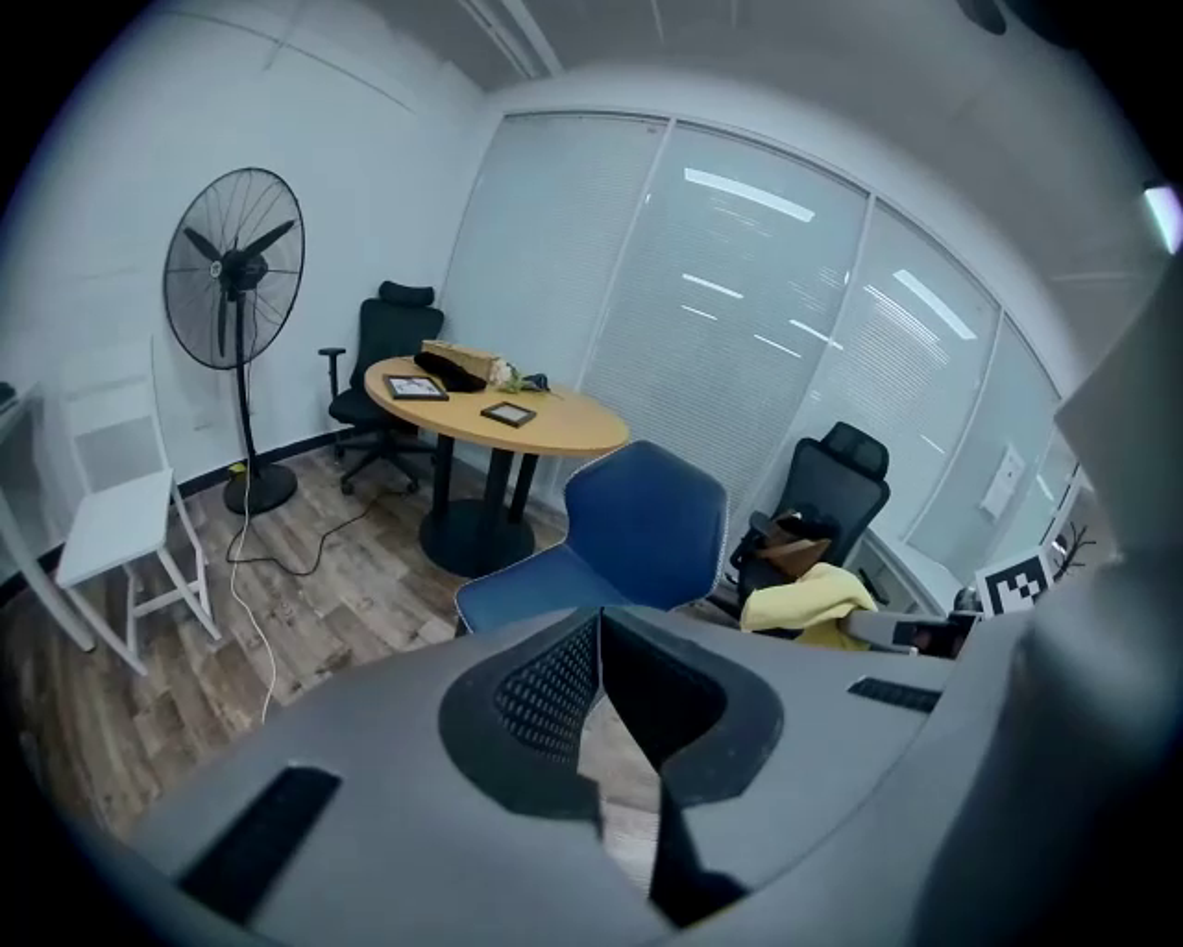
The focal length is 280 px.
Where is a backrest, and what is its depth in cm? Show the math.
Pixel: (647, 518)
Edge pixels: (584, 468), (716, 575)
Span in the image = sqrt((716 - 584)**2 + (575 - 468)**2) = 170 px
Actual span ~ 41.1 cm
Depth = focal length * actual span / span in the image = 280 * 41.1 / 170 = 67.7 cm
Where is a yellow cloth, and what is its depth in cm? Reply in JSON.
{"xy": [827, 592], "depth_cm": 20.2}
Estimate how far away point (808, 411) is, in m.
1.072
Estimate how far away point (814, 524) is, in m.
0.971
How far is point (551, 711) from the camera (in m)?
0.072
